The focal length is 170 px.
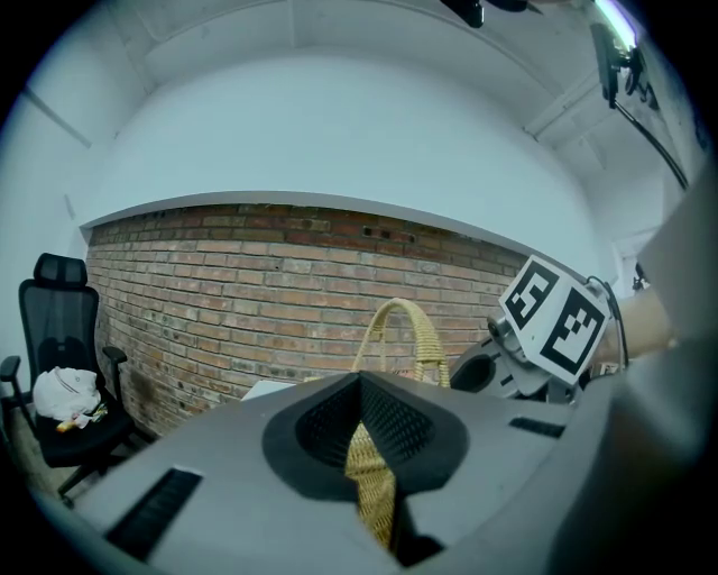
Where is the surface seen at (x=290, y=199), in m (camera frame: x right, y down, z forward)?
(-0.247, -0.325, 0.552)

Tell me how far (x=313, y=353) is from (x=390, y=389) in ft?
1.96

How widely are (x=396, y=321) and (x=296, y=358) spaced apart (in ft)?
1.36

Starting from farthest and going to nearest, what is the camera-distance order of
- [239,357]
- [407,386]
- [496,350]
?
[239,357] → [496,350] → [407,386]

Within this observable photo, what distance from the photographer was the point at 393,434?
6.6 cm

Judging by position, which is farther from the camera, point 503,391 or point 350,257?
point 350,257

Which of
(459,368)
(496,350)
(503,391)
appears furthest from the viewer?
(459,368)

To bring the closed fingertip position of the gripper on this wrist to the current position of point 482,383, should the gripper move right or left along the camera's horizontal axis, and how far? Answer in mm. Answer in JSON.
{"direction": "right", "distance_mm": 116}

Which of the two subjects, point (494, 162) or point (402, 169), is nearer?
point (402, 169)

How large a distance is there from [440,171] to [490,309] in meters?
0.71

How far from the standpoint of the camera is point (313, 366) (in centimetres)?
60.7

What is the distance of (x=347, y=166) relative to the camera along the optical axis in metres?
0.54

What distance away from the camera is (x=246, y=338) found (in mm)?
579

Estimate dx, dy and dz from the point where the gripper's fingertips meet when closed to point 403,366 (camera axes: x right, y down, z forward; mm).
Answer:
(180, 270, 545)

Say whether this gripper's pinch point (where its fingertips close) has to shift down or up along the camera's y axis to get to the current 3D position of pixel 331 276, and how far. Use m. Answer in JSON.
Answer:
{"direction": "up", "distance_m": 0.099}

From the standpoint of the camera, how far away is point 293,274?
0.62 meters

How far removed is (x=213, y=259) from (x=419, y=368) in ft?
2.68

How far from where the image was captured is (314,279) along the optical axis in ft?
2.08

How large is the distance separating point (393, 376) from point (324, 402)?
48 millimetres

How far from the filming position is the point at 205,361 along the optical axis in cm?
54.0

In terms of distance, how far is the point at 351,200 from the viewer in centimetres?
55.1

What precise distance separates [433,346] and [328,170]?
0.64 metres

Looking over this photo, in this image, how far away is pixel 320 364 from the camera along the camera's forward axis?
61.1 centimetres

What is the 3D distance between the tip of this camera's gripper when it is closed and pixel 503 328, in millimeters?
135

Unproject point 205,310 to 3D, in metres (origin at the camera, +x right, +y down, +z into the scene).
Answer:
(-0.627, 0.090, 0.560)

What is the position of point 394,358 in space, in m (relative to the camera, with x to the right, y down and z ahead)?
(0.147, 0.285, 0.652)

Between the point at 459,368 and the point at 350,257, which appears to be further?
the point at 350,257
